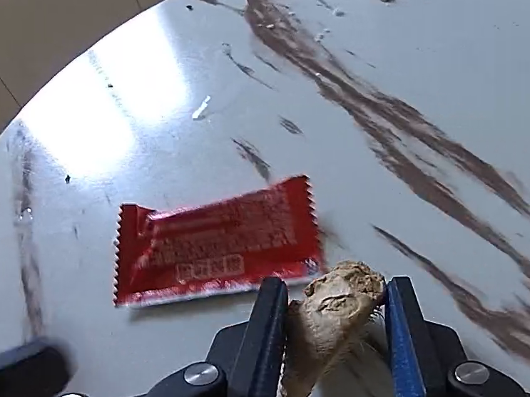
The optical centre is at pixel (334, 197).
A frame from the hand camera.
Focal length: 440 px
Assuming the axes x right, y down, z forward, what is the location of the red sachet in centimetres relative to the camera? -4.0, 2.5, 15.3
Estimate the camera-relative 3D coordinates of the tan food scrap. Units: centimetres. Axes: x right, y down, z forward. -0.1, 4.0, 11.6
